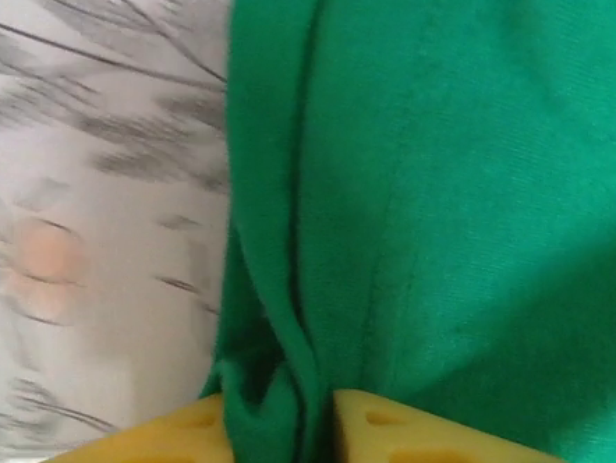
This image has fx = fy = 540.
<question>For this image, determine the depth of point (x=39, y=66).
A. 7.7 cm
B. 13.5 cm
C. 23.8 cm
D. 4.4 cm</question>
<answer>A.</answer>
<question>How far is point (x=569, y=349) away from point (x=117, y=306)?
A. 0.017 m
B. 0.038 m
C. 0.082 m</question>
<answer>C.</answer>
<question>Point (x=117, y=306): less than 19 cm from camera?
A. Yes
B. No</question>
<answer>A.</answer>
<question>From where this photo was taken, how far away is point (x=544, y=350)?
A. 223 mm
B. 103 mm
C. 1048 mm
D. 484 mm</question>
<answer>B.</answer>
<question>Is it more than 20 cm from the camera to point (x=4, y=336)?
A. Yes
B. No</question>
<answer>B.</answer>
